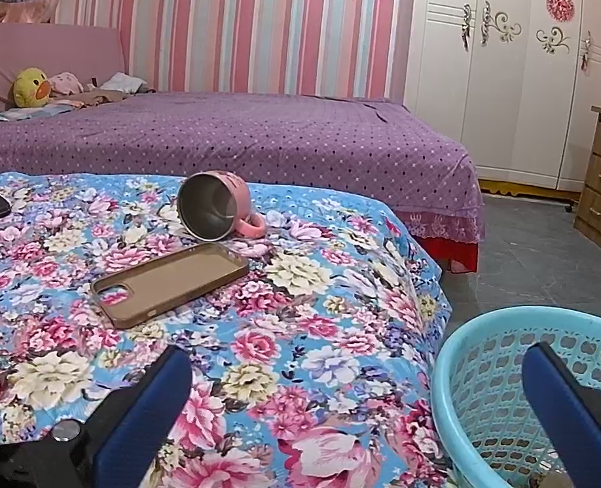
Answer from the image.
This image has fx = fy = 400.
What depth does the camera see point (558,144) at?
Answer:
Somewhere near 229.1 centimetres.
I want to know how far point (543,160) is from the basket at (485,355).
Answer:
Somewhere around 260.5 centimetres.
am i right that the basket at (485,355) is further from camera than point (98,220)
Reply YES or NO.
Answer:
NO
how much deeper in the frame is point (422,252) than point (21,366)
Answer:
Point (422,252) sits 30.7 centimetres further back.
